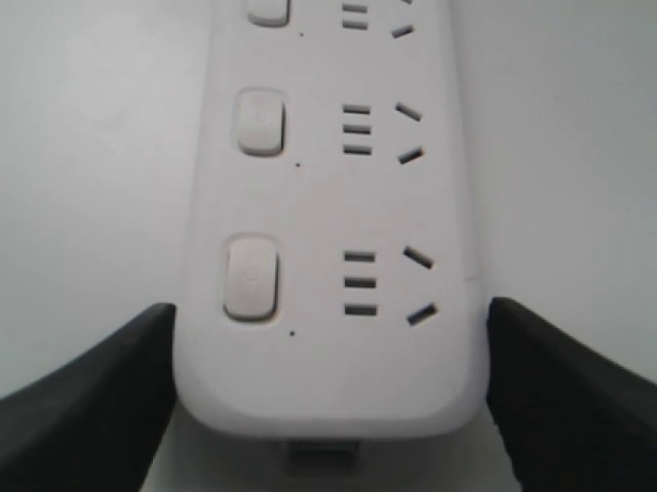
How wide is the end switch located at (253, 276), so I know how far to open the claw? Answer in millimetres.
roughly 11 millimetres
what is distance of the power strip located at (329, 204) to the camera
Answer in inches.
It's 4.7 inches away.
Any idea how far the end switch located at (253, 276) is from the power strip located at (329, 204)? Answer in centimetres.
It's about 2.5 centimetres.
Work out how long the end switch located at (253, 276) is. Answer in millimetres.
About 18 millimetres, I think.
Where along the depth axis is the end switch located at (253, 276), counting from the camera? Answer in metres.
It's 0.110 metres away.
